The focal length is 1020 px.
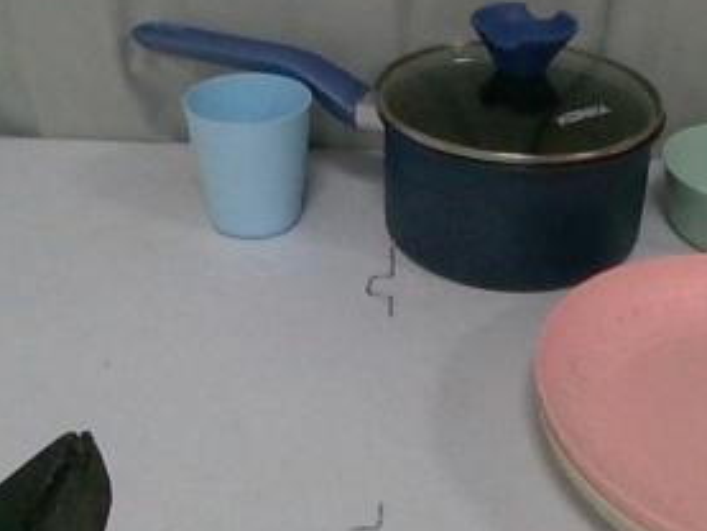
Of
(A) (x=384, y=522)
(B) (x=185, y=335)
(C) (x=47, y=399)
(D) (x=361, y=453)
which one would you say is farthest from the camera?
(B) (x=185, y=335)

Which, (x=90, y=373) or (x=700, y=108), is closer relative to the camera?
(x=90, y=373)

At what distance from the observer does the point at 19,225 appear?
0.650m

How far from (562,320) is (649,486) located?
0.314ft

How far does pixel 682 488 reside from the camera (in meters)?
0.433

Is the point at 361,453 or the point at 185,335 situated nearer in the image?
the point at 361,453

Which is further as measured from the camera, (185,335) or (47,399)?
(185,335)

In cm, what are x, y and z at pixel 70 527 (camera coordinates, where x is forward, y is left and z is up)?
(9.4, 2.5, -2.3)

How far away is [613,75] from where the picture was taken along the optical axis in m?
0.601

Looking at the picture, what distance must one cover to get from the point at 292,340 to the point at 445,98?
0.164 metres

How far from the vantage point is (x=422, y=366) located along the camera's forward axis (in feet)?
1.714

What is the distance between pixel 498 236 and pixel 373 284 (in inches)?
3.13

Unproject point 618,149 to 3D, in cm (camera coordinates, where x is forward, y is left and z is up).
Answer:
(53.7, -14.2, 6.2)

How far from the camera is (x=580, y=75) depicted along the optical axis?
0.597 meters

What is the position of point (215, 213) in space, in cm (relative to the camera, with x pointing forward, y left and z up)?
(63.1, 8.4, 3.2)

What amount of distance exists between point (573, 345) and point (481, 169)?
10.5cm

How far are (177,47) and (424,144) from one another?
202 millimetres

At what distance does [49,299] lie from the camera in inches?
22.93

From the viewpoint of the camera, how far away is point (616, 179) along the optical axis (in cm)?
54.9

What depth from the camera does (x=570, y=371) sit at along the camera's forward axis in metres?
0.485

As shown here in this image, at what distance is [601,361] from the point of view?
500 millimetres

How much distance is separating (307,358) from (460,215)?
115 mm

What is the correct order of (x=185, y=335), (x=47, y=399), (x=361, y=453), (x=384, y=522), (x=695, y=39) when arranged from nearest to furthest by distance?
(x=384, y=522) < (x=361, y=453) < (x=47, y=399) < (x=185, y=335) < (x=695, y=39)
